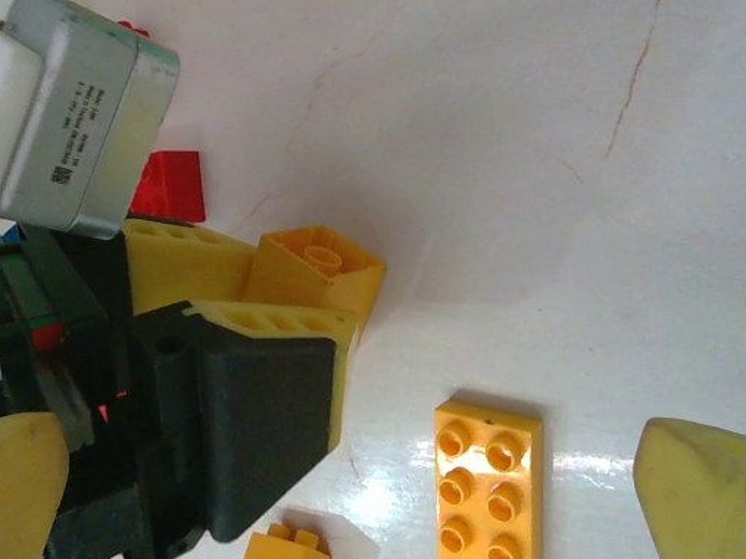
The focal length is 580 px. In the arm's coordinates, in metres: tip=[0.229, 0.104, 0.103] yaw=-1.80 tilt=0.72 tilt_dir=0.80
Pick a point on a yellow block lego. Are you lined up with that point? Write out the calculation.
Yellow block lego: pixel (487, 450)
Going straight down, the gripper lands at: (544, 323)
Offset right in the image ≈ -0.010 m
Offset up in the image ≈ -0.036 m
Image right, in the arm's axes = (cos(yaw), sin(yaw)) = (cos(-1.80), sin(-1.80)) = (-0.227, -0.974)
Image up, in the arm's axes = (-sin(yaw), cos(yaw)) = (0.974, -0.227)
Move = offset right × image right + offset up × image up = -0.010 × (-0.227, -0.974) + (-0.036) × (0.974, -0.227) = (-0.033, 0.018) m
Target = tip + move = (0.229, 0.104) + (-0.033, 0.018) = (0.196, 0.122) m
Distance to move = √((-0.033)² + 0.018²) = 0.038 m
Lined up (within 0.02 m)? 0.038 ≥ 0.02, so no
